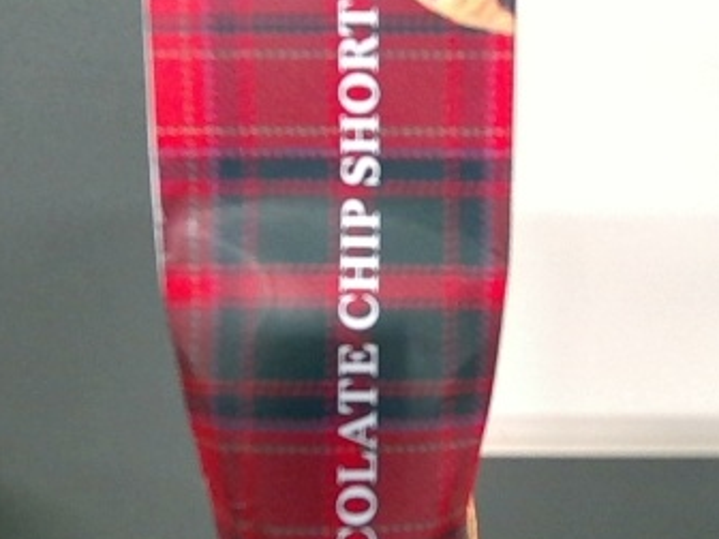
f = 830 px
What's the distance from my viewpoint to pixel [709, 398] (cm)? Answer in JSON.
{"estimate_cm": 43.1}
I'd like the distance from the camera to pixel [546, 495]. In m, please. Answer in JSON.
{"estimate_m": 0.438}
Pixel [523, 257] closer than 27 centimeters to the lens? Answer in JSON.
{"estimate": false}
